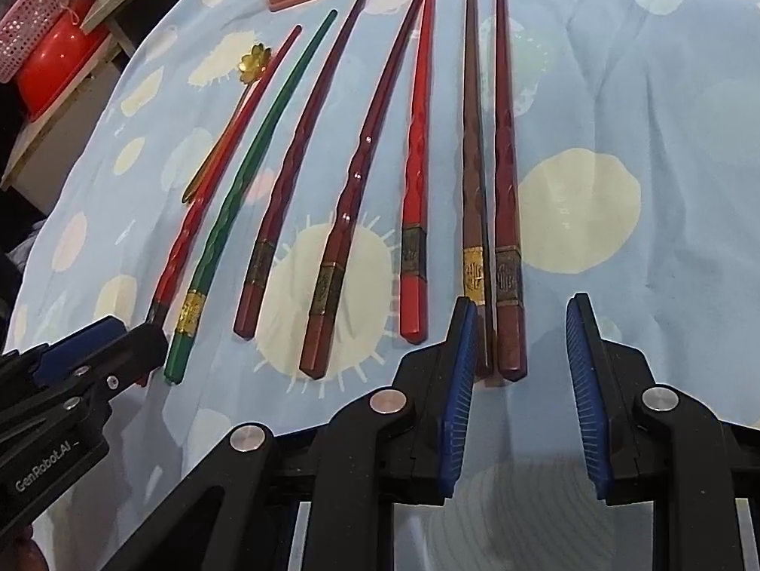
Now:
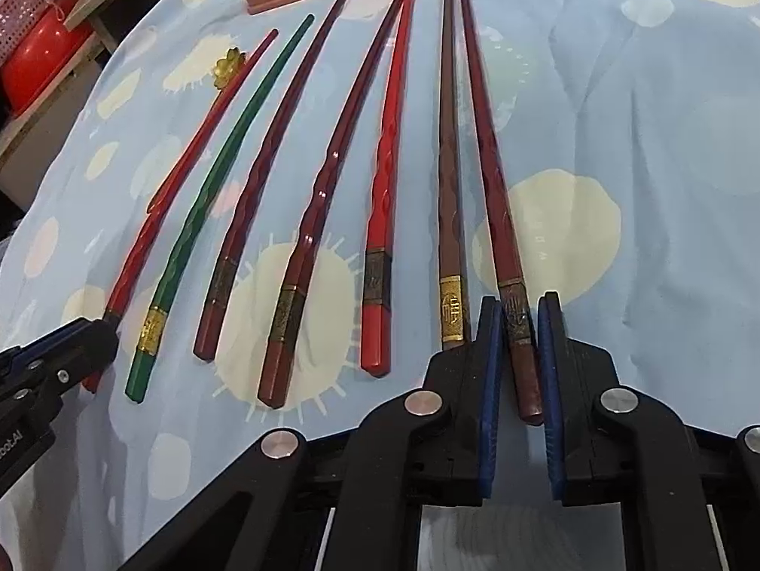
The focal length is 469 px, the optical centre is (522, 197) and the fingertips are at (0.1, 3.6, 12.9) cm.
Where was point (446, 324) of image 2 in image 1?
[470, 291]
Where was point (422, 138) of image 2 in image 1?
[447, 122]
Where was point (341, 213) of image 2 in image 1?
[376, 193]
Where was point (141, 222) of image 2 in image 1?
[180, 211]
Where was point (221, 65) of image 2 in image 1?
[247, 60]
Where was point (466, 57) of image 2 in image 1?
[490, 46]
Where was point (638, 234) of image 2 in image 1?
[656, 205]
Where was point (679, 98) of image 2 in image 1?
[690, 81]
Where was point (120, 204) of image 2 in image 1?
[151, 196]
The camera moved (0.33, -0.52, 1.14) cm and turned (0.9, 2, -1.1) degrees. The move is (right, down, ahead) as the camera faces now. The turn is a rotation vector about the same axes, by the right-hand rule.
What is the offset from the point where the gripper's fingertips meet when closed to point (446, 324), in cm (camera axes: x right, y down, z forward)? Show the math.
Match in image 1: (470, 291)
Lens distortion: too large to triangulate
Depth ~ 12.7 cm
Right of the camera = (x - centre x) * depth / focal length = (446 - 522) * 12.7 / 469 = -2.1 cm
Down from the camera = (y - centre y) * depth / focal length = (324 - 197) * 12.7 / 469 = 3.4 cm
Offset = (right, down, depth) - fingertips = (-2.1, 3.4, 12.7) - (0.1, 3.6, 12.9) = (-2.2, -0.2, -0.2) cm
Between the fingers? maybe
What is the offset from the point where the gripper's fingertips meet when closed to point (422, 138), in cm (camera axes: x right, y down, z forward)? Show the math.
Match in image 1: (447, 122)
Lens distortion: too large to triangulate
Depth ~ 17.5 cm
Right of the camera = (x - centre x) * depth / focal length = (422 - 522) * 17.5 / 469 = -3.7 cm
Down from the camera = (y - centre y) * depth / focal length = (138 - 197) * 17.5 / 469 = -2.2 cm
Offset = (right, down, depth) - fingertips = (-3.7, -2.2, 17.5) - (0.1, 3.6, 12.9) = (-3.8, -5.8, 4.6) cm
Between the fingers? no
